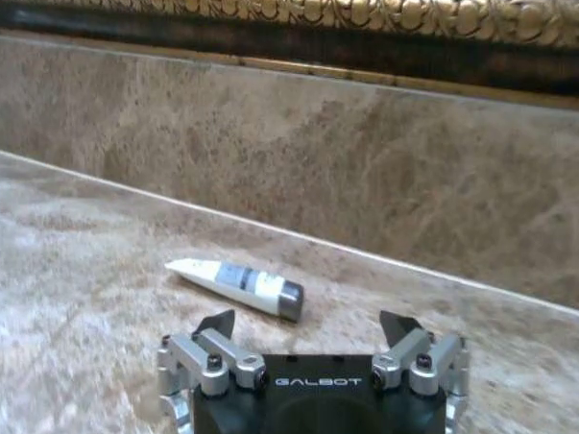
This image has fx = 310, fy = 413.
Question: does the camera sit more than 10cm from the surface at x=543, y=220
Answer in JSON.
Answer: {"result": true}

Question: Relative to the camera, is the surface at x=561, y=24 nearer than the surface at x=326, y=379? Answer in JSON.
Answer: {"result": false}

Question: Find a tube. Give the pixel, then the depth in cm. Answer in JSON.
Answer: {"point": [236, 285], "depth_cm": 24.3}

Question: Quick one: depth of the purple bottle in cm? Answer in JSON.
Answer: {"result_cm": null}

